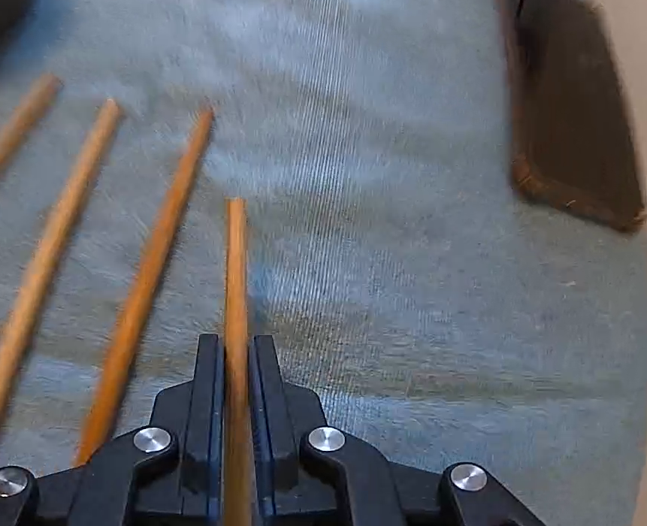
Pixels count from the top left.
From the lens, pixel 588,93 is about 20.9 cm away.
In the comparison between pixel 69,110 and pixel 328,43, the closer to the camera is pixel 69,110.
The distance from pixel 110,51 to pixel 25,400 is 16.0 cm.
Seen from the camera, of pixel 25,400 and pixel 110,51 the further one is pixel 110,51.
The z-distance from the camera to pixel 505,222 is 18.7 cm.
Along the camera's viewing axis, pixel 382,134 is 19.0 cm out.
